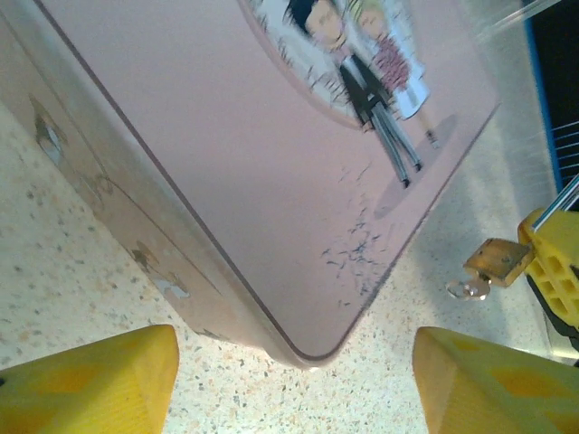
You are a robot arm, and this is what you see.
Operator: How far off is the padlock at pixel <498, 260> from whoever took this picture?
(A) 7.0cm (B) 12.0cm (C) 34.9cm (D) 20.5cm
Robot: D
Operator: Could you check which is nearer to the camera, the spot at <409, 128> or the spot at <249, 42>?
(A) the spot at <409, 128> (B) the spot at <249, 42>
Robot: B
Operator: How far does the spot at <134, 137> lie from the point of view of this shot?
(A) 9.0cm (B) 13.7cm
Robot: A
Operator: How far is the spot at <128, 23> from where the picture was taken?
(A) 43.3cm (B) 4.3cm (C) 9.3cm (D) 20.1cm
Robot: C
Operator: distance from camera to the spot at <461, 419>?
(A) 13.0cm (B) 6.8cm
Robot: B
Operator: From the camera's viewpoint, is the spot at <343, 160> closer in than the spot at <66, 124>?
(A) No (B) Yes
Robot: A
